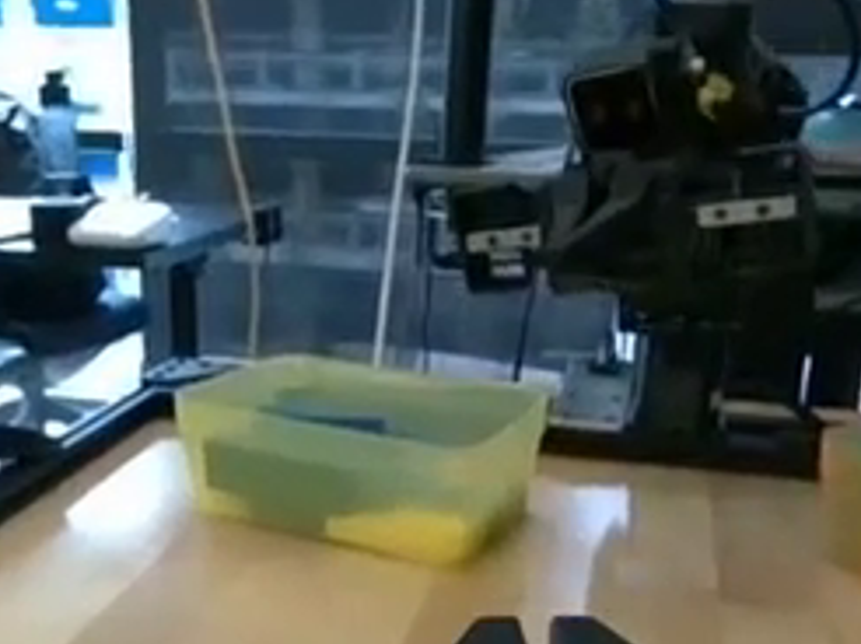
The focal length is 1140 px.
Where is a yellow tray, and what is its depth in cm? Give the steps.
Position in the image: (358, 453)
Edge pixels: (181, 436), (529, 480)
Size in pixels = √((529 - 181)² + (480 - 436)²) = 351 px
Actual size ≈ 19.1 cm
Distance = focal length · actual size / size in pixels = 1140 · 19.1 / 351 = 62.0 cm
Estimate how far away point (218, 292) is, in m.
2.823
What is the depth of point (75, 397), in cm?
328.6
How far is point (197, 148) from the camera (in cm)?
353.0
